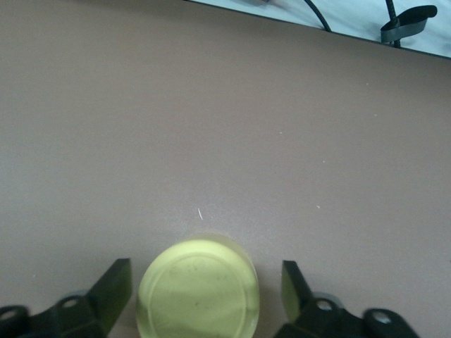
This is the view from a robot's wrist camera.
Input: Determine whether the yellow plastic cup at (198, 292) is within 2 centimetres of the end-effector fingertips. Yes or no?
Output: No.
